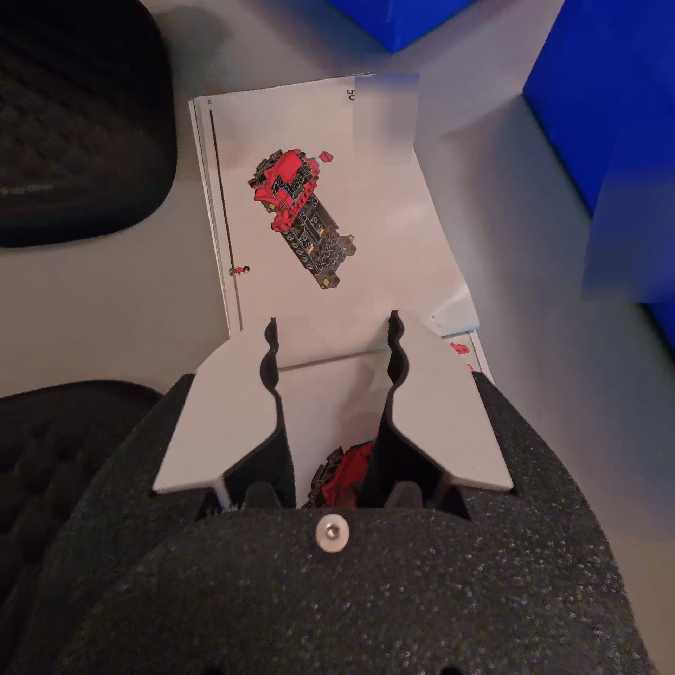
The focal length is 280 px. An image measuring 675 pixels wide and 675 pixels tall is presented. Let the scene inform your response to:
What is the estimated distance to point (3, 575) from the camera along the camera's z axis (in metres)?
0.101

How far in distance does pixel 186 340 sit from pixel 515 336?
17.3 cm

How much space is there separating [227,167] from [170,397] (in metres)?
0.153

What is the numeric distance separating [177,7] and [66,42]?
0.290ft

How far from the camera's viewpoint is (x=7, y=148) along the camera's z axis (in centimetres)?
15.0

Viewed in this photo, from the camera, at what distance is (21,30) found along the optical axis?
0.172m

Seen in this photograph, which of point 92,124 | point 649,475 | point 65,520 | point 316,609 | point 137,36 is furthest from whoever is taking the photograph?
point 137,36

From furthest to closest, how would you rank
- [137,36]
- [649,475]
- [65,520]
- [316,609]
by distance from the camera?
[137,36] → [649,475] → [65,520] → [316,609]

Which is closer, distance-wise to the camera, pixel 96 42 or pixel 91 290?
pixel 91 290

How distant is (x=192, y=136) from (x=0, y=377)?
168 mm

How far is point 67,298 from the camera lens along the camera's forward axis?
14.9 centimetres

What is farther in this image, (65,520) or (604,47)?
(604,47)

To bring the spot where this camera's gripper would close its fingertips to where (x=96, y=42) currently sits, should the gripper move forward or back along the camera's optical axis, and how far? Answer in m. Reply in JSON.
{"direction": "forward", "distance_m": 0.029}

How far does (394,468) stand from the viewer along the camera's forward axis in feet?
0.240

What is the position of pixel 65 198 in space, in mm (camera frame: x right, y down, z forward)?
(-140, -71, 146)

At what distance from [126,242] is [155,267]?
2.4 centimetres

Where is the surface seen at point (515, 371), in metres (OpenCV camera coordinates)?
(0.092, 0.018, 0.146)

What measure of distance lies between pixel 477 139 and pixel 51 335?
0.897ft

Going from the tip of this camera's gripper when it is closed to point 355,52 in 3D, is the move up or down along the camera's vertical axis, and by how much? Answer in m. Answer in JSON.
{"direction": "up", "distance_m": 0.195}

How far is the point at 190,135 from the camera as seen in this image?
179mm

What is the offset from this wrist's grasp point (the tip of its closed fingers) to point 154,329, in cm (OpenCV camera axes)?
(-9.3, 0.6, 0.3)

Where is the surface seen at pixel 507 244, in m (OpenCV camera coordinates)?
(0.100, -0.055, 0.166)

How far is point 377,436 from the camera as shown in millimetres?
135

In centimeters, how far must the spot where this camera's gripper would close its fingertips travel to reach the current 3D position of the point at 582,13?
20.4

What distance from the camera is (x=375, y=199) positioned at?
0.171 meters

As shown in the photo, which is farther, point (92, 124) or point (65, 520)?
point (92, 124)

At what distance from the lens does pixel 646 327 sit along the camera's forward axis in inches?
6.09
